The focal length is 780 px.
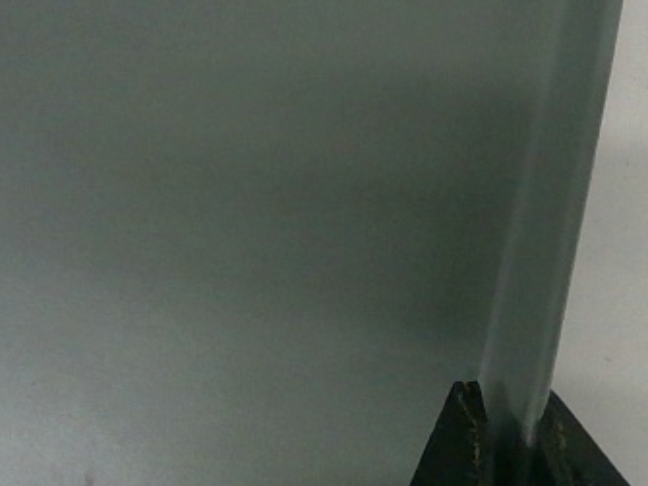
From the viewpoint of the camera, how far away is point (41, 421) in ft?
0.40

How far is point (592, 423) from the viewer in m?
0.14

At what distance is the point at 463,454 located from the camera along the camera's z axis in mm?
84

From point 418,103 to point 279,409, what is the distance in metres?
0.05

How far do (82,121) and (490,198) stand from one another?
68 mm

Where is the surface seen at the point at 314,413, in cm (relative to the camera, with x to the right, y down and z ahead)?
(-0.1, 2.5, 11.4)

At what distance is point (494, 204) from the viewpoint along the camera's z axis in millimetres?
122

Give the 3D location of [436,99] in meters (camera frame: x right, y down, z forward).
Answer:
(0.018, -0.023, 0.124)

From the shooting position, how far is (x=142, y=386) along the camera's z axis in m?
0.12

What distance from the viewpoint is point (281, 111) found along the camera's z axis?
0.417 feet

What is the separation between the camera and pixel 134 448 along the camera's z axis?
0.12 meters

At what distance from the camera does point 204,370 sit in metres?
0.12

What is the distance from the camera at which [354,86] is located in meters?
0.13

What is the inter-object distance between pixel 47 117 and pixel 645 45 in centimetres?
11.4

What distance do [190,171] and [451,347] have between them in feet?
0.16

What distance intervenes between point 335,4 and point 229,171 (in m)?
0.03

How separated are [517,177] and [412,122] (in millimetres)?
19

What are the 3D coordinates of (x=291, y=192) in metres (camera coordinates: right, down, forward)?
(-0.005, -0.008, 0.124)
